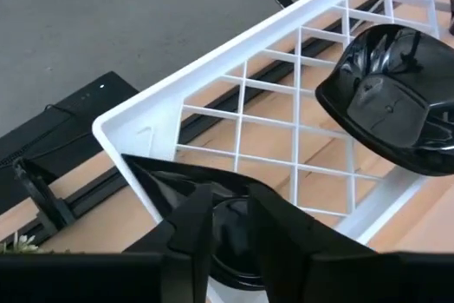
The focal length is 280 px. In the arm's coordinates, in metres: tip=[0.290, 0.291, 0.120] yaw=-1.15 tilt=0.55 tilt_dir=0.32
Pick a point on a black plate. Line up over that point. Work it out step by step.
Black plate: pixel (230, 242)
Where the gripper would land: (225, 200)
Offset right in the picture ~ 0.001 m
Offset up in the picture ~ -0.019 m
Picture right, in the arm's axes = (cos(yaw), sin(yaw)) = (cos(-1.15), sin(-1.15)) = (0.408, -0.913)
Picture up, in the arm's axes = (-sin(yaw), cos(yaw)) = (0.913, 0.408)
Move = offset right * picture right + offset up * picture up = 0.001 * (0.408, -0.913) + (-0.019) * (0.913, 0.408) = (-0.017, -0.009) m
Target = tip + move = (0.290, 0.291) + (-0.017, -0.009) = (0.273, 0.282) m
Distance to move = sqrt((-0.017)**2 + (-0.009)**2) = 0.019 m
Already lined up (within 0.02 m)? 0.019 < 0.02, so yes
